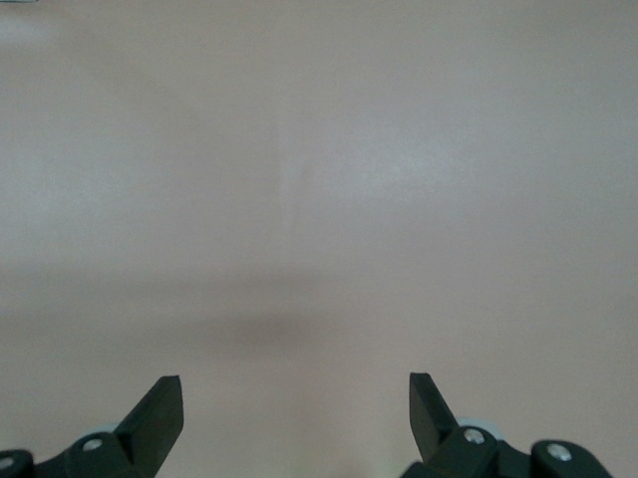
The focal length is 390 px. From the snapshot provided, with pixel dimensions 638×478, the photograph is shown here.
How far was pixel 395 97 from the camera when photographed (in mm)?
651

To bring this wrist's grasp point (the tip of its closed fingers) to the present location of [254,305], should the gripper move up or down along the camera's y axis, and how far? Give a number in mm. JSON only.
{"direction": "down", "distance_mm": 56}

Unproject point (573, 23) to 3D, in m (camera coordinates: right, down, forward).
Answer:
(0.414, -0.357, 0.628)

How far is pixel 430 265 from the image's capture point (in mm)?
672

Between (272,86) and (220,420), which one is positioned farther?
(220,420)

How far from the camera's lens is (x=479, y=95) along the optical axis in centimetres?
64.5

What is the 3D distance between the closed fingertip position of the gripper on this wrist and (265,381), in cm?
58.1

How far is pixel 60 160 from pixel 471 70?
734mm

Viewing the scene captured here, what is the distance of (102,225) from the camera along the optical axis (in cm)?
69.2

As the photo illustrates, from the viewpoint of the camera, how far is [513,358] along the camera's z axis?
26.72 inches

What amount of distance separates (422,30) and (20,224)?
789 millimetres

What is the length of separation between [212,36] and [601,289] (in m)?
0.800

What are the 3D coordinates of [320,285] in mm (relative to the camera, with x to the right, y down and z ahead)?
(-2, 79, 684)

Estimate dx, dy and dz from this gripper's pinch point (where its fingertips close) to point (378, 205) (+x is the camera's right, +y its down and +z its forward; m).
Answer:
(0.109, -0.120, 0.504)

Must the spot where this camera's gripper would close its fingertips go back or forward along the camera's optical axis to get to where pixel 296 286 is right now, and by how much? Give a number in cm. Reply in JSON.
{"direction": "forward", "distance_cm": 52.2}

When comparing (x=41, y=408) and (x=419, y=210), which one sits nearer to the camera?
(x=419, y=210)

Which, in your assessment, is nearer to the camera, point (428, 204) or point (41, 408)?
point (428, 204)

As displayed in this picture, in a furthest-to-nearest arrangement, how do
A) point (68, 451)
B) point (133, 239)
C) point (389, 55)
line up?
1. point (133, 239)
2. point (389, 55)
3. point (68, 451)

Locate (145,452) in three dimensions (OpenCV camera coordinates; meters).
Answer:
(-0.055, 0.066, 0.119)

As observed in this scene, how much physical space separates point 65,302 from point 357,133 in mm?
613

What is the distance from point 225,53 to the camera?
0.658 metres

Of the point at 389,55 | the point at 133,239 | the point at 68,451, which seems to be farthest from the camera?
the point at 133,239

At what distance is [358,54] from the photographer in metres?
0.648

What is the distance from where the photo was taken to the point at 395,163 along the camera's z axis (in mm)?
661

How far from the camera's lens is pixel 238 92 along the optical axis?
0.662 m

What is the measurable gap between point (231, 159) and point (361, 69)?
0.886 feet

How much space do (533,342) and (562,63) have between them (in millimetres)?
477
